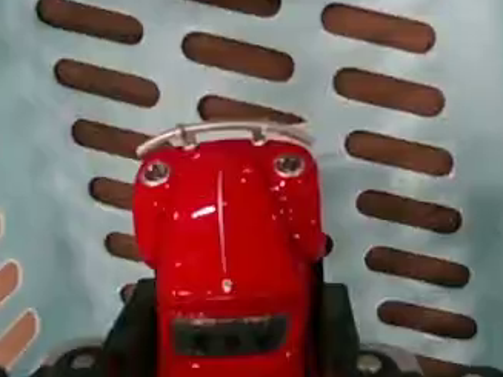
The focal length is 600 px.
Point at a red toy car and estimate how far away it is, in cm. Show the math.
Location: (228, 208)
Edge pixels: (157, 300), (314, 300)
Size in pixels = 314 − 157 = 157 px
Real size ≈ 3.4 cm
Depth = focal length × real size / size in pixels = 600 × 3.4 / 157 = 13.0 cm
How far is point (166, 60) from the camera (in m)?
0.202
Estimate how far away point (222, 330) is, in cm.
12.6
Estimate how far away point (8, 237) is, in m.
0.199
